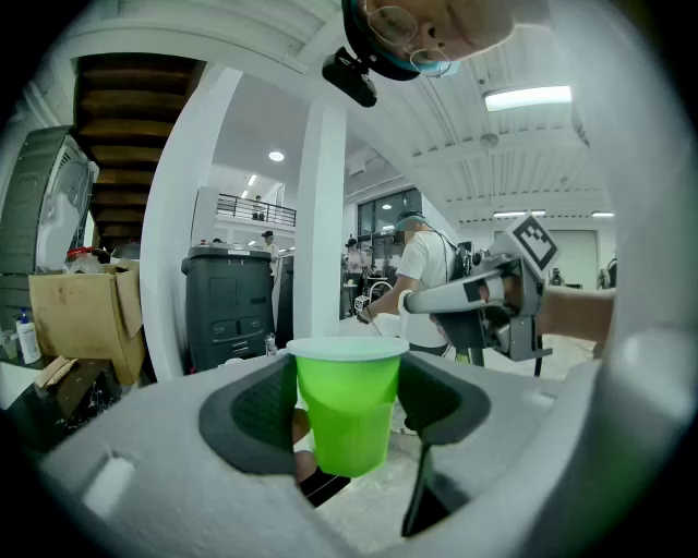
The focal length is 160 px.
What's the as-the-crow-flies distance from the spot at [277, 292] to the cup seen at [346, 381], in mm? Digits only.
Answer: 1570
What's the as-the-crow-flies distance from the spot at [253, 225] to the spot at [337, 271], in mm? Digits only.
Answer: 4695
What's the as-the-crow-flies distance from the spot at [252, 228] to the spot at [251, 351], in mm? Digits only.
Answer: 4624
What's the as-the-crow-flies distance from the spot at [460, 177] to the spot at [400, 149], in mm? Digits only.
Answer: 1482
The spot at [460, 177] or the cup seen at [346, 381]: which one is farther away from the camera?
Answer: spot at [460, 177]
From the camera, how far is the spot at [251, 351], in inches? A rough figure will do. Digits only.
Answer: 37
